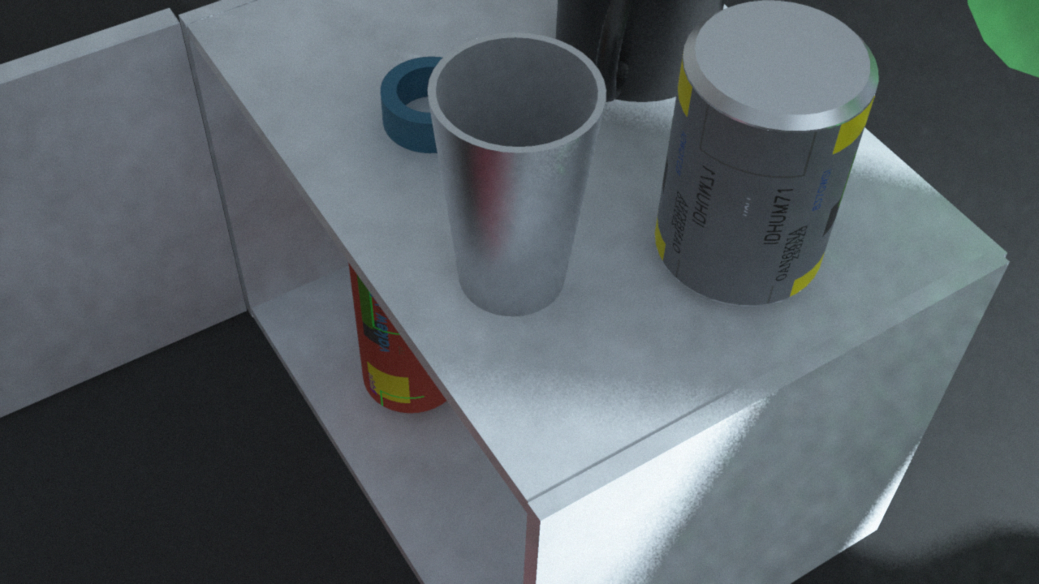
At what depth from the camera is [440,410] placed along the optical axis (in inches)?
30.87

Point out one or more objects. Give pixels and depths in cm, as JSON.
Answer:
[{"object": "mug", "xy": [641, 44], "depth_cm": 59.3}]

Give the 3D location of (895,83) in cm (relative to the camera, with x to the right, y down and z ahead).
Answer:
(29.8, -16.5, 100.1)

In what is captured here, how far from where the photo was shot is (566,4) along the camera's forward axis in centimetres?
60.5

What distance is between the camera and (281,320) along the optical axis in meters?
0.83

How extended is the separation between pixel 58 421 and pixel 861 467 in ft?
1.58

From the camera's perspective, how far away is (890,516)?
755mm

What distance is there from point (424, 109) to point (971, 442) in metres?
0.41

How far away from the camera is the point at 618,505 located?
1.654 feet

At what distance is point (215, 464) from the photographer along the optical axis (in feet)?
2.52

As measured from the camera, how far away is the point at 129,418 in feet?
2.58

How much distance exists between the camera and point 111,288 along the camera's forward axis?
0.76 metres

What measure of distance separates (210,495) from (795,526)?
342 millimetres

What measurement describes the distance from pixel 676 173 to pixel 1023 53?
0.646 ft

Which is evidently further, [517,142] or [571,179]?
[517,142]

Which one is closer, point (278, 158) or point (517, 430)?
point (517, 430)

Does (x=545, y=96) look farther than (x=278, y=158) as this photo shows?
No

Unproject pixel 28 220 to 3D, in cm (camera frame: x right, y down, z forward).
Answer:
(-26.7, -3.9, 68.7)
